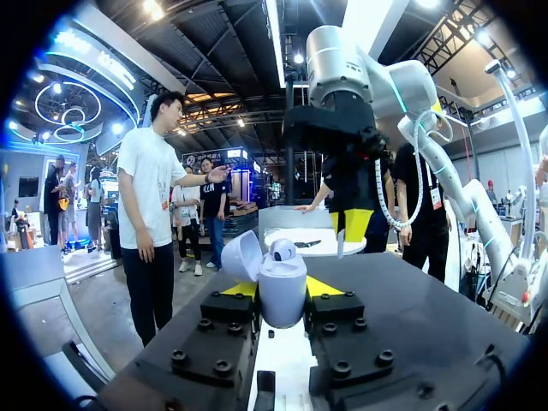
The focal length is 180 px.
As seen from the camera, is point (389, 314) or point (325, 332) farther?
point (389, 314)

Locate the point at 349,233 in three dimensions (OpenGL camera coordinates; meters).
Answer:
(0.070, -0.025, -0.176)

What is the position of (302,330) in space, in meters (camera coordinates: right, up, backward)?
(0.035, -0.209, -0.258)

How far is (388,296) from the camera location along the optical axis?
34.1 centimetres

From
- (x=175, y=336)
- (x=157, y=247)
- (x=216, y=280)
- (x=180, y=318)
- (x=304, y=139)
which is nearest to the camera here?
(x=304, y=139)

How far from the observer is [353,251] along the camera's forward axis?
0.808 metres

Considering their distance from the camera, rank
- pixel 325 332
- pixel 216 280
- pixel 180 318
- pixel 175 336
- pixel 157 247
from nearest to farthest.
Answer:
pixel 325 332 → pixel 175 336 → pixel 180 318 → pixel 216 280 → pixel 157 247

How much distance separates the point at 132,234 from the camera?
0.562 metres

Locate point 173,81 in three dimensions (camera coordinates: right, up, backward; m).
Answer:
(-2.321, 2.727, -2.594)

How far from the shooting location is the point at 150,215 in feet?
2.119

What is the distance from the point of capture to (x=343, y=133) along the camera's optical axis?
0.166 metres

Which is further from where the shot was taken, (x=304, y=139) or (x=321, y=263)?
(x=321, y=263)

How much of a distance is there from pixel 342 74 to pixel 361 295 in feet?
1.460

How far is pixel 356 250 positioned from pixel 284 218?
786mm

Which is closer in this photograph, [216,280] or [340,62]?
[340,62]

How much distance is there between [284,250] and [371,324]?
0.978ft

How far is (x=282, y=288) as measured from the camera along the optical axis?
0.083 meters

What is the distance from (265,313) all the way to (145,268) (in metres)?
0.828

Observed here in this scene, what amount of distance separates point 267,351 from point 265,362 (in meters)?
0.025

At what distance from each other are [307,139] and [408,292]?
437mm

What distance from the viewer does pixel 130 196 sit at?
533 millimetres

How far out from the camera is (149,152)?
60.1 centimetres

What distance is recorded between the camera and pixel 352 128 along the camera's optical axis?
16.7 centimetres
